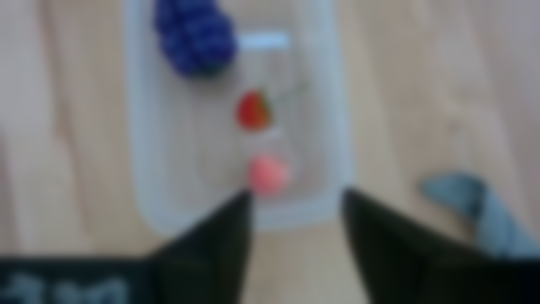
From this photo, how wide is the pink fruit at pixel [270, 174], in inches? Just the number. 1.1
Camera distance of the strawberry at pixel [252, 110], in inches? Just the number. 7.4
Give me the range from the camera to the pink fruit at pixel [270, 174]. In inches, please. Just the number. 7.1
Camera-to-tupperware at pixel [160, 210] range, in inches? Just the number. 7.7
